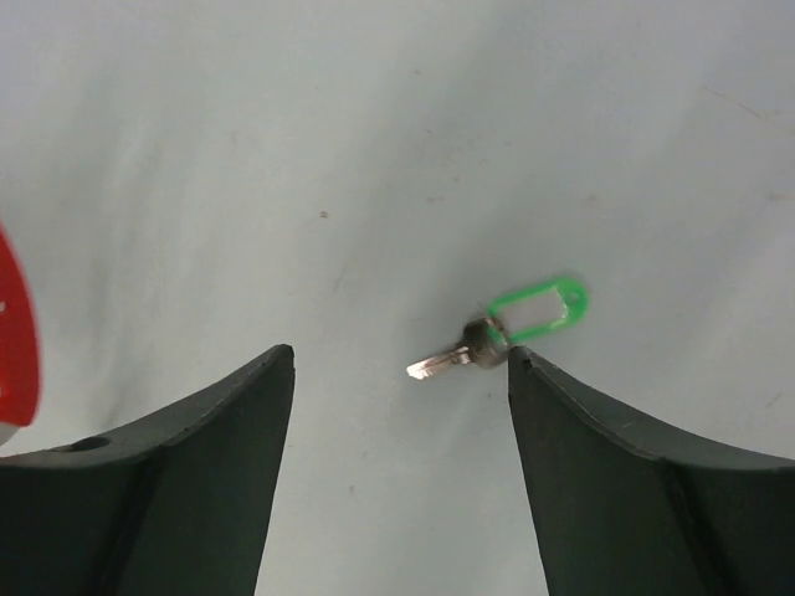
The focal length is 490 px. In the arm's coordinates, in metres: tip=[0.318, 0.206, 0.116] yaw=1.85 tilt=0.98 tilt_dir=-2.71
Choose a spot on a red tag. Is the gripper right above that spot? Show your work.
Red tag: at (20, 381)
Spot straight below the gripper: (445, 348)
Gap right in the image: about -0.186 m
Gap up in the image: about -0.013 m
Image right, in the arm's axes = (cos(yaw), sin(yaw)) = (cos(1.85), sin(1.85)) = (-0.276, 0.961)
Image up, in the arm's axes = (-sin(yaw), cos(yaw)) = (-0.961, -0.276)
Move = gap right * image right + gap up * image up = -0.186 * (-0.276, 0.961) + (-0.013) * (-0.961, -0.276) = (0.064, -0.175) m
Goal = tip + move = (0.318, 0.206) + (0.064, -0.175) = (0.382, 0.031) m
Distance to move = sqrt(0.064^2 + (-0.175)^2) = 0.186 m
Lined up (within 0.02 m)? 0.186 >= 0.02, so no
